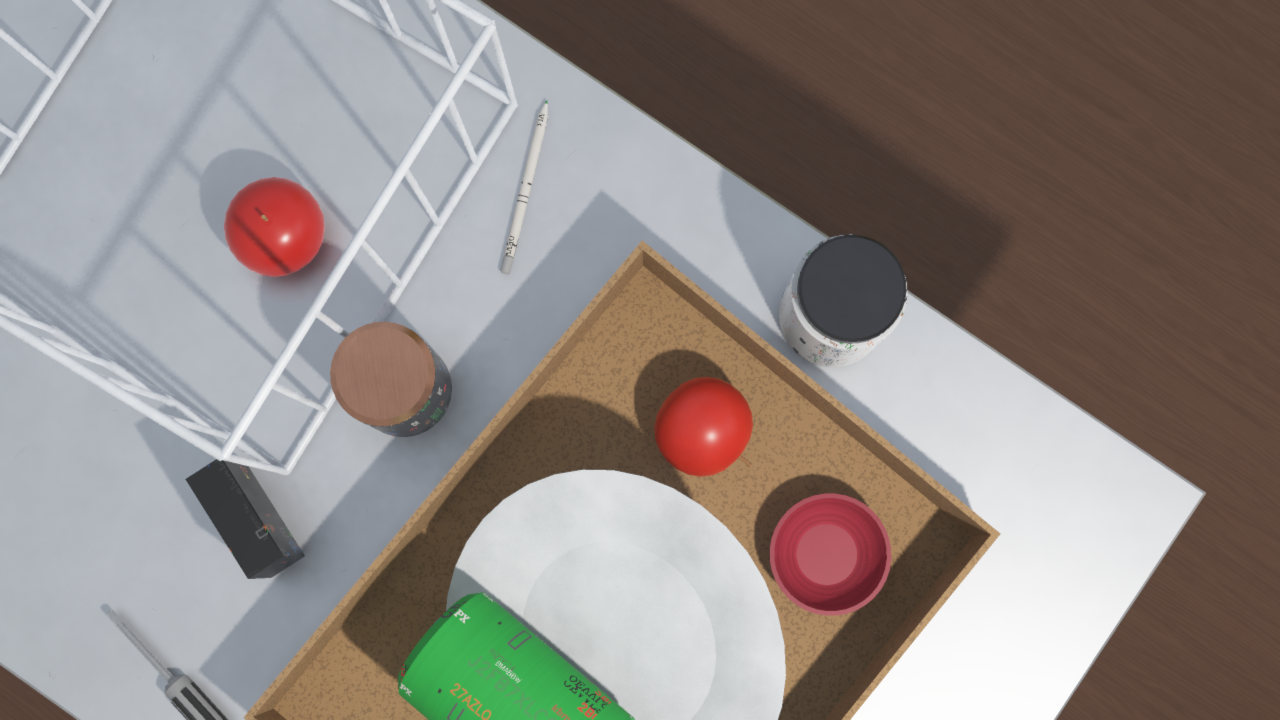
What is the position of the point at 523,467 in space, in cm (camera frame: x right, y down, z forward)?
(-7.9, 7.3, 139.1)

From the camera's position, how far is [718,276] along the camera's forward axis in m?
1.41

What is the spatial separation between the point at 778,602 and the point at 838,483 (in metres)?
0.09

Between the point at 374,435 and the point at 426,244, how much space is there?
0.445 ft

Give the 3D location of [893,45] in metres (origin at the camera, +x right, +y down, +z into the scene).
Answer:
(0.260, -0.322, 2.092)

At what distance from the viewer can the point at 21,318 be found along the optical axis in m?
1.32

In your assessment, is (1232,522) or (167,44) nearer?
(167,44)

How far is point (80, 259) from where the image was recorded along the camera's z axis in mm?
1408

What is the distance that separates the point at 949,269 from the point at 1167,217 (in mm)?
229

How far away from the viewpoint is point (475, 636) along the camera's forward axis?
4.137 feet

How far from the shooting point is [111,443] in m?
1.40

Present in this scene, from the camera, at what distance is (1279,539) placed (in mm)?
2042

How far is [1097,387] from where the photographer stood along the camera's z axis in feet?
6.75

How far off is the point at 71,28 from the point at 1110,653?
118.0 centimetres

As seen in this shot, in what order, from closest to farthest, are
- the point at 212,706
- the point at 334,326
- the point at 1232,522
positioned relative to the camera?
the point at 334,326 < the point at 212,706 < the point at 1232,522

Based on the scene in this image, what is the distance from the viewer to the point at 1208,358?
6.758 ft

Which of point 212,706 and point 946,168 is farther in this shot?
point 946,168
